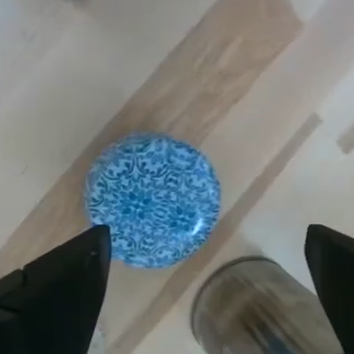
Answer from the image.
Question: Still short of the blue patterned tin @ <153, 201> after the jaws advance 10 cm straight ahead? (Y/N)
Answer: N

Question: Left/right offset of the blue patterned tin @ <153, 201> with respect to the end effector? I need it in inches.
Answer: Compared with the fingertips, the blue patterned tin @ <153, 201> sits off to the side by 0.9 in left.

